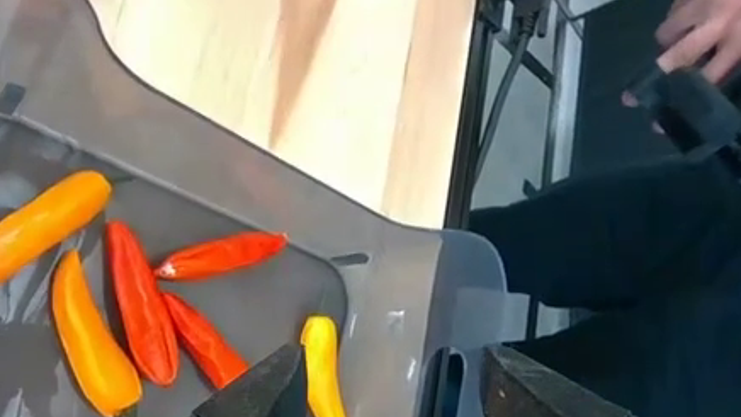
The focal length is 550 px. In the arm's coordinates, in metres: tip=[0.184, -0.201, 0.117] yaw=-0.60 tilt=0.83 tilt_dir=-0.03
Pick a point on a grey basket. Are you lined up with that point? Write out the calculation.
Grey basket: pixel (9, 189)
Where the gripper would land if it went straight down: (160, 347)
Offset right in the picture ~ -0.046 m
Offset up in the picture ~ 0.052 m
Picture right, in the arm's axes = (cos(yaw), sin(yaw)) = (cos(-0.60), sin(-0.60)) = (0.825, -0.565)
Picture up, in the arm's axes = (-sin(yaw), cos(yaw)) = (0.565, 0.825)
Move = offset right * picture right + offset up * picture up = -0.046 * (0.825, -0.565) + 0.052 * (0.565, 0.825) = (-0.009, 0.069) m
Goal = tip + move = (0.184, -0.201) + (-0.009, 0.069) = (0.175, -0.132) m
Distance to move = sqrt((-0.009)**2 + 0.069**2) = 0.070 m
Lined up (within 0.02 m)? 0.070 >= 0.02, so no
